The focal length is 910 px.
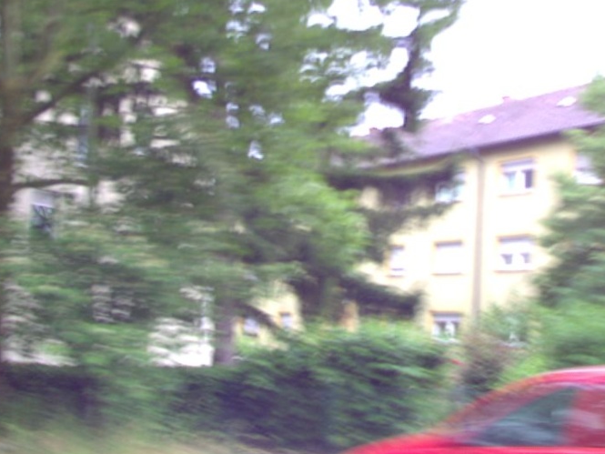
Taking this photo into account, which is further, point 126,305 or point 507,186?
point 507,186

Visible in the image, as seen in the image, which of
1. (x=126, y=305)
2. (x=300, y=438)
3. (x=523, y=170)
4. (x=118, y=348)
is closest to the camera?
(x=118, y=348)

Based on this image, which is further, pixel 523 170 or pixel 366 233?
pixel 523 170

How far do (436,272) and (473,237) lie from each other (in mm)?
2448

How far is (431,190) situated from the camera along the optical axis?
738 inches

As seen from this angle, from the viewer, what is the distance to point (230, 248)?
9.72 meters

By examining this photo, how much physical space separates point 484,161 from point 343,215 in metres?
20.8

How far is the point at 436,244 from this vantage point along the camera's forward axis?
120 ft

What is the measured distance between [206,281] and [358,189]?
9.78m

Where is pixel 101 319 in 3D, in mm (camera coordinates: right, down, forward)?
(-2486, 1129, 11235)

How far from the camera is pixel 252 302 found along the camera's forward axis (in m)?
11.9

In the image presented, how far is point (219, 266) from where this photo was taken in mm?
11843

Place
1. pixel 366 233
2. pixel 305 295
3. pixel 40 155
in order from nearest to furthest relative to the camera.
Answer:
pixel 40 155 < pixel 366 233 < pixel 305 295

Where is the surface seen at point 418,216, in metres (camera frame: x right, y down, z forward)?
(2.96, -0.22, 23.11)

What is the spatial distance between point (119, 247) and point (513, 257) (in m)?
26.1

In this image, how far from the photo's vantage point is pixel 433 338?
15204 millimetres

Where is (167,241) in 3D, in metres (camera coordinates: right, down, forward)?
(-1.59, 0.18, 10.88)

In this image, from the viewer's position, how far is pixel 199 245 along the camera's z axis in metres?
10.4

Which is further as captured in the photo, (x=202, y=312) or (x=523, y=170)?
(x=523, y=170)

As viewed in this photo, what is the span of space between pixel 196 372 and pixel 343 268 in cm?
374

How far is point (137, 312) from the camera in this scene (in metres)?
11.2

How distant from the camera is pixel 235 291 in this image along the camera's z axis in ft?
38.5

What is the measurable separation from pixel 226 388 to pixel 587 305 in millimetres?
6708
